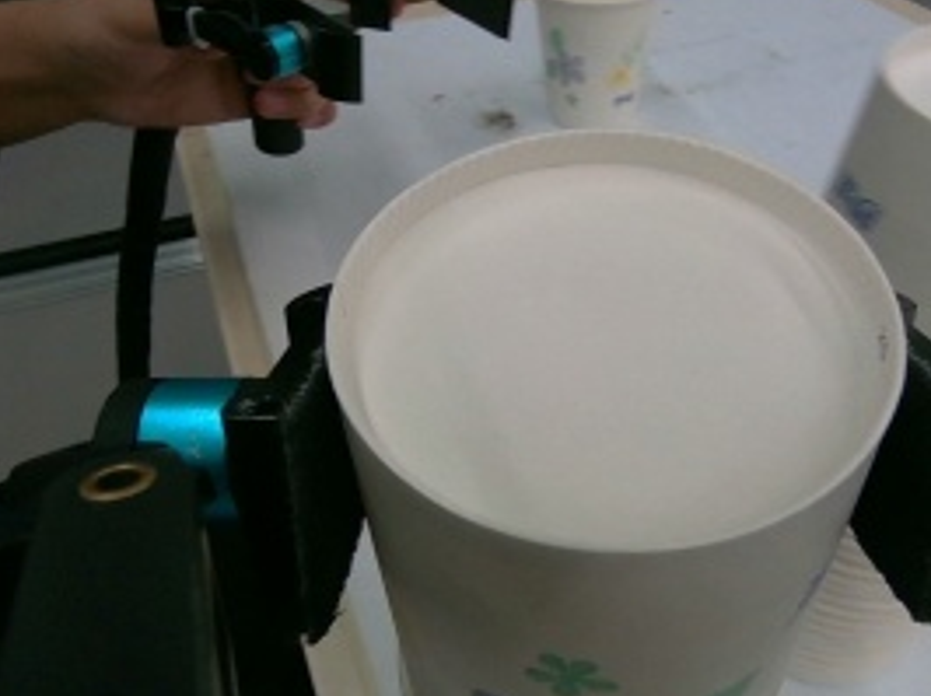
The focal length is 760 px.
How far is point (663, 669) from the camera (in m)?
0.082
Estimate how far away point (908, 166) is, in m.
0.127
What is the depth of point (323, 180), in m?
0.429
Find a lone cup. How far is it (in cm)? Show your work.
Pixel: (589, 33)
Edges: (544, 41), (645, 41)
Apparent span = 645 - 544 = 101 px
Real span ≈ 5.6 cm
Distance = focal length * real span / apparent span = 760 * 5.6 / 101 = 42.1 cm
